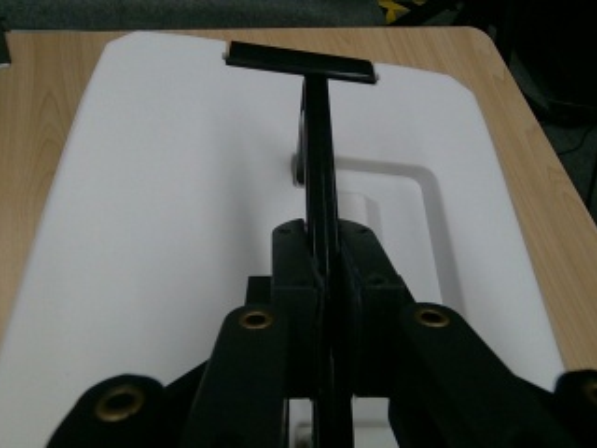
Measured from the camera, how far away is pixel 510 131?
42.2 centimetres

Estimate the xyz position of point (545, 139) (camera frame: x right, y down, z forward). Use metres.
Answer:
(0.257, -0.088, 0.427)

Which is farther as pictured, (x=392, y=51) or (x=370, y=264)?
(x=392, y=51)

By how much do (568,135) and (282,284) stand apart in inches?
64.17

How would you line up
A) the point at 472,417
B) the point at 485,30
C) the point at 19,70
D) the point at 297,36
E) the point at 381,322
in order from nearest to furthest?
the point at 472,417
the point at 381,322
the point at 19,70
the point at 297,36
the point at 485,30

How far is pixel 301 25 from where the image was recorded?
130.4cm

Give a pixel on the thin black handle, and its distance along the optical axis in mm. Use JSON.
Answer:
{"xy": [319, 176], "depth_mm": 117}

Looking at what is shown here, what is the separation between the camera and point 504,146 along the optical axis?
16.16 inches

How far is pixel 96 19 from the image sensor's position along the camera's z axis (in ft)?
3.828

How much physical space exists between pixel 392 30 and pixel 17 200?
15.79 inches

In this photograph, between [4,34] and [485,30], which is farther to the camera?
[485,30]

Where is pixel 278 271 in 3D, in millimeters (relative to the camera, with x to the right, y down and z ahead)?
(-4, 10, 82)

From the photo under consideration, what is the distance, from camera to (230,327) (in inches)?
2.65

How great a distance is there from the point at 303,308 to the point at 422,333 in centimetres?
2.2

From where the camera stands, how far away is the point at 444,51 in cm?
45.0

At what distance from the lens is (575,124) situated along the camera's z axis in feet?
4.651

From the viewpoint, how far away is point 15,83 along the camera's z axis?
33.1 centimetres

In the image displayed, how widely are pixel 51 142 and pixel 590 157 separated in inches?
62.11
